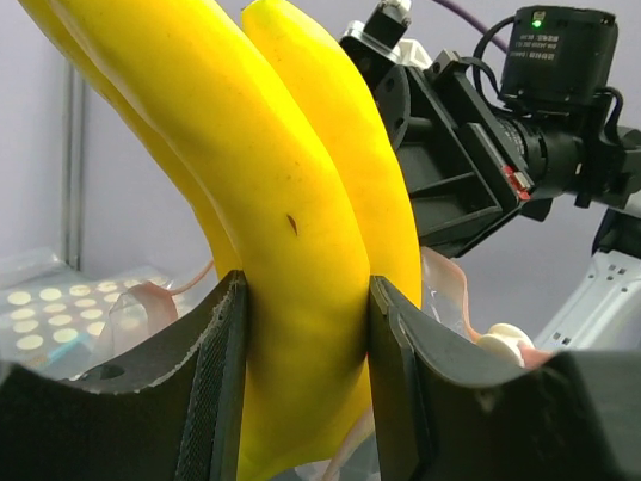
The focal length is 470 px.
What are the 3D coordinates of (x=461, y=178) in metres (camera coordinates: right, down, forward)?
(0.067, -0.030, 0.224)

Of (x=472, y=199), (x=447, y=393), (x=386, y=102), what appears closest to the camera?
(x=447, y=393)

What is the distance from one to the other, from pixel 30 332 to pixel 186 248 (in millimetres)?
297

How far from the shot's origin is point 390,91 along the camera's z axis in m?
0.253

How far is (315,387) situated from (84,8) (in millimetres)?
108

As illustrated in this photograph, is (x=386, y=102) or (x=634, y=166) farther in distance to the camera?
(x=634, y=166)

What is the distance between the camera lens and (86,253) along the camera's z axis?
917 mm

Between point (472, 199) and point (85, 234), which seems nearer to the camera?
point (472, 199)

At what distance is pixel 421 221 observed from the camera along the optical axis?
21.1cm

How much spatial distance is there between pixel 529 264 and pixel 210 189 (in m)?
0.704

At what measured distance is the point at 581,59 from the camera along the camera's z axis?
266 millimetres

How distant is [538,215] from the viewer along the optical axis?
0.331 m

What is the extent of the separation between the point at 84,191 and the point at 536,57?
0.835m

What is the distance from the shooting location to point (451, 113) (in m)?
0.253

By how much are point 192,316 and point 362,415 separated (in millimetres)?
74

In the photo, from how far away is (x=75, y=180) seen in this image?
86.2 centimetres

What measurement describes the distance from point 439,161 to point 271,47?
130mm

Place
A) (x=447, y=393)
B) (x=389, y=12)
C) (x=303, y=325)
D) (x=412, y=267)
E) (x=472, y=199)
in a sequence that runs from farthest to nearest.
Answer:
(x=389, y=12), (x=472, y=199), (x=412, y=267), (x=303, y=325), (x=447, y=393)

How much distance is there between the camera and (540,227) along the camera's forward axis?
0.706 metres

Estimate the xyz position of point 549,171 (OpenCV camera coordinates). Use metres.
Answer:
(0.140, -0.042, 0.284)

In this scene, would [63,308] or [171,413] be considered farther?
[63,308]

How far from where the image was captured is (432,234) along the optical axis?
20.6 centimetres

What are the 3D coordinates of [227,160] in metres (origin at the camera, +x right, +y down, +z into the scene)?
(-0.022, -0.019, 0.110)
